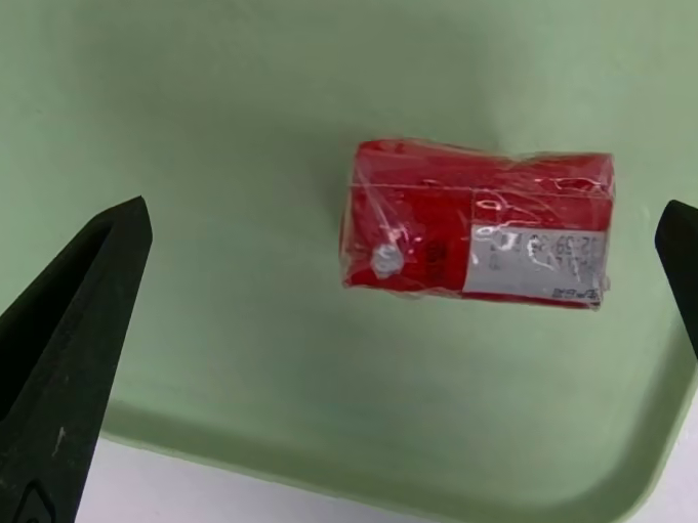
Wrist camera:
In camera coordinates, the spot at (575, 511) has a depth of twenty-three centimetres.
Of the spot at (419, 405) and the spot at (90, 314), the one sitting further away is the spot at (419, 405).
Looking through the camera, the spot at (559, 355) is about twenty-two centimetres away.
